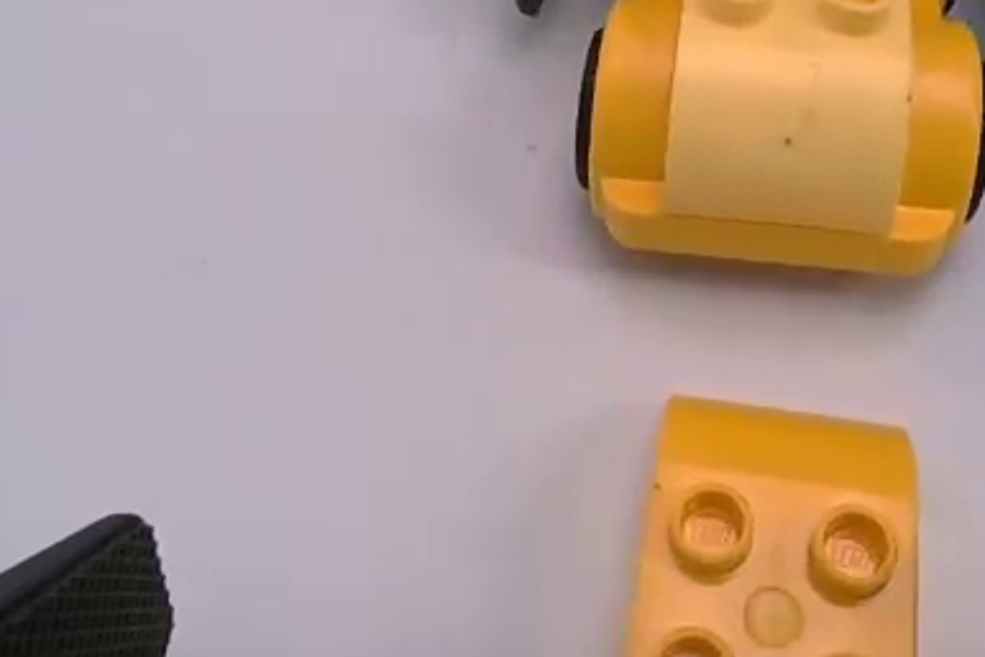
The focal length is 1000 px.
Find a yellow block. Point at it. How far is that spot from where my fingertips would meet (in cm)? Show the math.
Where the fingertips would meet: at (646, 566), depth ≈ 9.5 cm
Yellow block: at (768, 655), depth ≈ 10.8 cm
Ahead = object depth - fingertip depth = 10.8 - 9.5 = 1.3 cm
Right of the fingertips ≈ 1.3 cm
Down from the fingertips ≈ 1.5 cm
Total distance = √(ahead² + right² + down²) = √(1.3² + 1.3² + 1.5²) = 2.4 cm
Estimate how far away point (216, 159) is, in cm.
17.5
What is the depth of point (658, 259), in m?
0.162
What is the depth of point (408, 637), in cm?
12.9
